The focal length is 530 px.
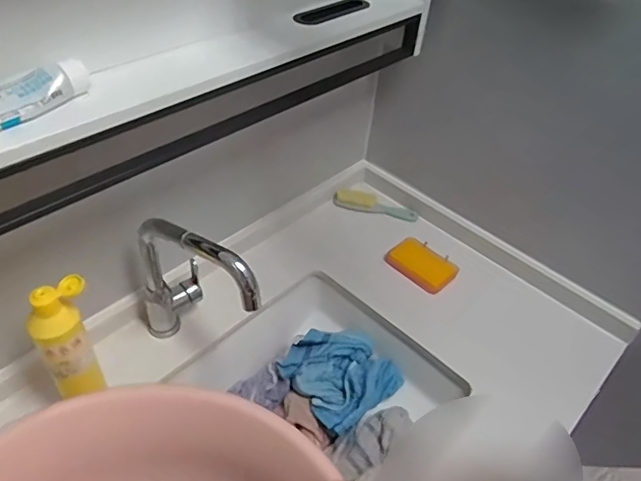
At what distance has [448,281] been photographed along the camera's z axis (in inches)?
35.56

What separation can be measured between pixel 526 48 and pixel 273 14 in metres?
0.31

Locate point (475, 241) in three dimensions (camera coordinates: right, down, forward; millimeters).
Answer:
(278, 2, 946)

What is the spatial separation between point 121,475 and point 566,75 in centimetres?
68.8

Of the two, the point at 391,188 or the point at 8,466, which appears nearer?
the point at 8,466

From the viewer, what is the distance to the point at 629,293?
833 mm

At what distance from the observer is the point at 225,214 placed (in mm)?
1119

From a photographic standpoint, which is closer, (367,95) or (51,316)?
(51,316)

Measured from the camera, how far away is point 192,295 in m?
0.79

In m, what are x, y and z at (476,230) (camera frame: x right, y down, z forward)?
(0.277, -0.018, 0.939)

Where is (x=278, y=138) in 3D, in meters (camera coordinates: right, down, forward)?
(-0.084, -0.205, 1.057)

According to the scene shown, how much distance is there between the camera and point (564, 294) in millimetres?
879

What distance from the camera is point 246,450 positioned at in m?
0.54

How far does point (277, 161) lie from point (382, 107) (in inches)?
9.51

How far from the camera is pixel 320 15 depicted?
698mm

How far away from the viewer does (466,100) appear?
83.1 centimetres

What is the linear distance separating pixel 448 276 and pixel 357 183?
266 millimetres

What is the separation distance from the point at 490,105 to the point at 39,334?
2.237 ft

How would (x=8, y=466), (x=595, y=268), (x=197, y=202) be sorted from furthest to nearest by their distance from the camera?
1. (x=197, y=202)
2. (x=595, y=268)
3. (x=8, y=466)

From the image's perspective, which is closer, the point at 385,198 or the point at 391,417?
the point at 391,417

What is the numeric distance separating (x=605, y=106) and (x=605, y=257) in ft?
0.90

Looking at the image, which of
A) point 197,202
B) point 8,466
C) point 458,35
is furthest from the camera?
point 197,202

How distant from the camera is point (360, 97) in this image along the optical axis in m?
0.99
